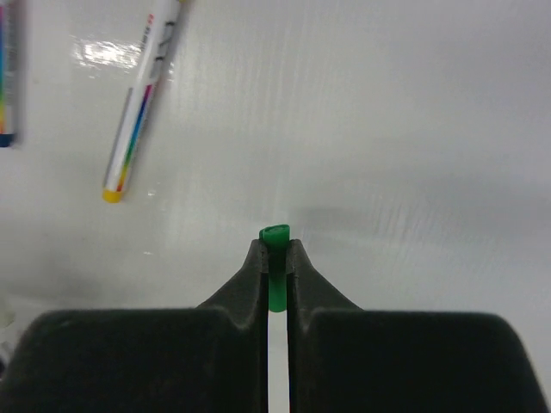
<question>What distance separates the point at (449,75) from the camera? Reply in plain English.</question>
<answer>About 14.5 centimetres from the camera.</answer>
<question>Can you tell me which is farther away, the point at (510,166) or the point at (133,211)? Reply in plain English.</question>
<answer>Looks like the point at (133,211).</answer>
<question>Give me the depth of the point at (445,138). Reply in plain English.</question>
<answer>About 15.5 centimetres.</answer>
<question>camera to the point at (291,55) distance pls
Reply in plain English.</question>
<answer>The camera is 14.7 centimetres from the point at (291,55).</answer>
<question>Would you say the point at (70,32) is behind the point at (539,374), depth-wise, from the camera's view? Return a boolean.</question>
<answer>false</answer>
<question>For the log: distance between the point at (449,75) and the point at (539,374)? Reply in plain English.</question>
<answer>The distance is about 18.7 centimetres.</answer>
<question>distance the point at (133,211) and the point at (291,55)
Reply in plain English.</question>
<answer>Around 11.4 centimetres.</answer>
